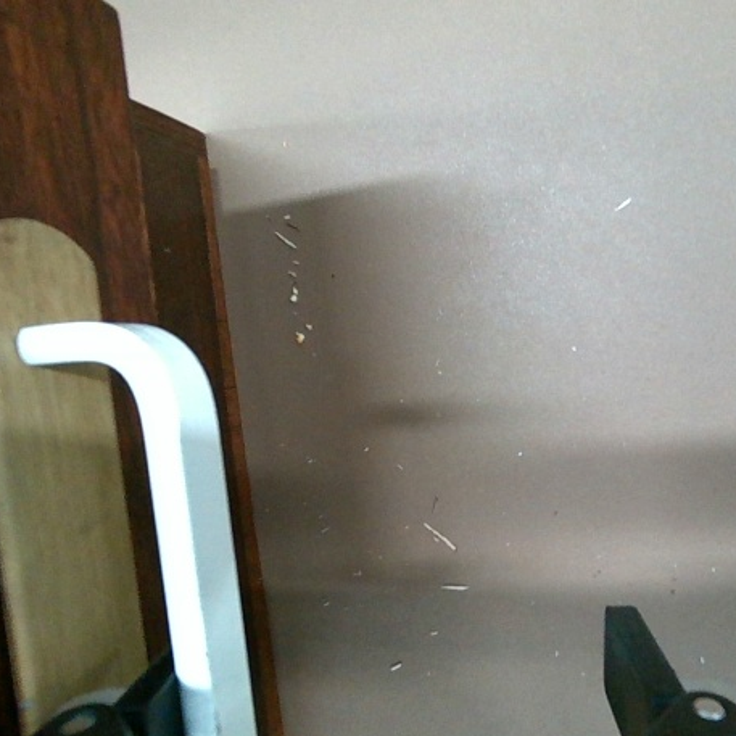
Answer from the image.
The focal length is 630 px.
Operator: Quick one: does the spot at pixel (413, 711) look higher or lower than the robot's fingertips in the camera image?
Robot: Lower.
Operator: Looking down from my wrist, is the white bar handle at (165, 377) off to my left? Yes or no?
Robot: Yes.
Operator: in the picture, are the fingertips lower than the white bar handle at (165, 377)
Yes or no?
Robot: Yes.
